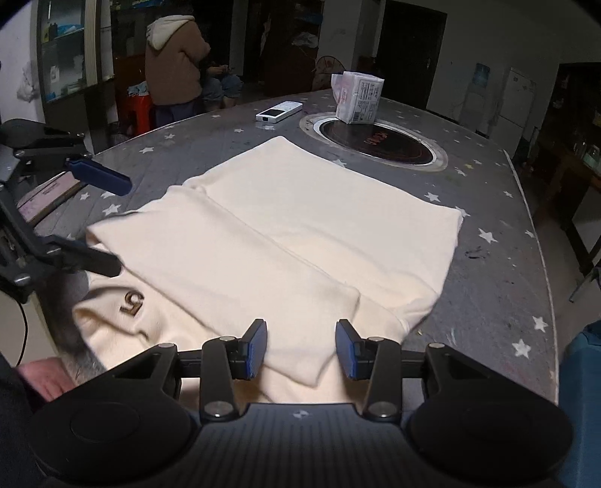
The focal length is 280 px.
Query: Checking: how far is the spot at <204, 134> from my camera right now?
Result: ~0.432 m
Query: Which object, the spot at <211, 92> or the spot at <266, 355>, has more distance to the camera?
Result: the spot at <211, 92>
Query: Say how far the spot at <266, 355> is from the spot at <256, 104>.
Result: ~0.657 m
Query: How far is the spot at <256, 104> from where the picture was taken?
Result: ~0.624 m
